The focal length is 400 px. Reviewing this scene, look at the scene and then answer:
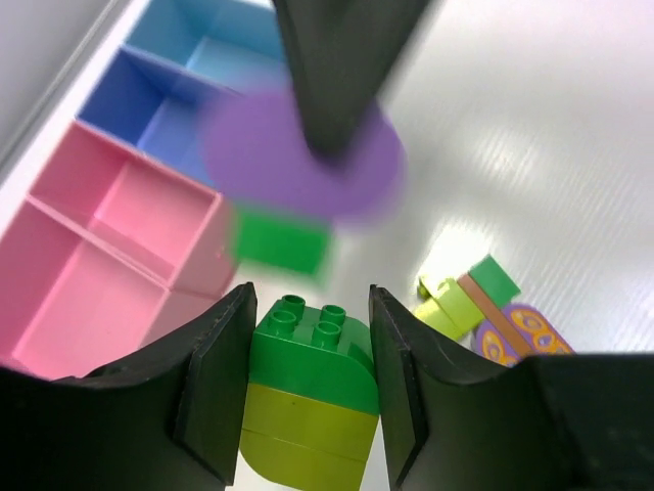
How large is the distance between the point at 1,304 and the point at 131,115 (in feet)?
0.661

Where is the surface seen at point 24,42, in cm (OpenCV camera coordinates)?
(-33.9, -22.5, 44.0)

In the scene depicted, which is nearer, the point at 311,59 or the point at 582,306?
the point at 311,59

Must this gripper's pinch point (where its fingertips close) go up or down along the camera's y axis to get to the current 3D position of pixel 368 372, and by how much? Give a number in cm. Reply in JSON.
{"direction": "down", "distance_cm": 2.2}

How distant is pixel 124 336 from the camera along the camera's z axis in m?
0.352

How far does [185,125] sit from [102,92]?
0.242 ft

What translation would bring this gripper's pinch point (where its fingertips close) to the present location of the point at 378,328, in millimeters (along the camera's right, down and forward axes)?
(21, 6, -30)

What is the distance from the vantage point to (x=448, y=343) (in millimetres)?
91

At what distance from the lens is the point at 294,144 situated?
0.385ft

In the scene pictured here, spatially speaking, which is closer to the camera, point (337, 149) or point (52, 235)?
point (337, 149)

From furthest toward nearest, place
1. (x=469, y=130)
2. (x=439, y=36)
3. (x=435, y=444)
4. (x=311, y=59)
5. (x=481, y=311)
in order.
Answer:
(x=439, y=36) > (x=469, y=130) > (x=481, y=311) > (x=311, y=59) > (x=435, y=444)

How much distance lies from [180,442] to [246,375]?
5.7 centimetres

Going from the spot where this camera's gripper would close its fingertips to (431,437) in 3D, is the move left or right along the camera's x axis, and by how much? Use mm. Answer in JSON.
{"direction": "right", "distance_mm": 23}

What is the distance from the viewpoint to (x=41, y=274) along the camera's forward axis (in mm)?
364

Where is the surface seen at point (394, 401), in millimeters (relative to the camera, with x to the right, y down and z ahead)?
(15, 37, 96)

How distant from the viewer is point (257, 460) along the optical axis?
0.441 ft

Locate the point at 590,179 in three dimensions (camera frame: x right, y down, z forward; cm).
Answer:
(19.3, -4.9, 29.5)

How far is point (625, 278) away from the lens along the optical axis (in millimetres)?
275

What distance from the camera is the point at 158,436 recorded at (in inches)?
2.57

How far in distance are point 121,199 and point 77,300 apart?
102mm

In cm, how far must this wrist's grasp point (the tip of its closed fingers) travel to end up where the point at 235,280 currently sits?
20.8

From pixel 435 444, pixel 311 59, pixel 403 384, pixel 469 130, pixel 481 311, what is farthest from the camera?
pixel 469 130

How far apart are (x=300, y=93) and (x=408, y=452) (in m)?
0.091

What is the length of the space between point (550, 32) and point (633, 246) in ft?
0.612

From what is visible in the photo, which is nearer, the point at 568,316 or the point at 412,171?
the point at 568,316

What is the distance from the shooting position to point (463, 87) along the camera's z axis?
1.100ft

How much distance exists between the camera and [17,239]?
33.1 centimetres
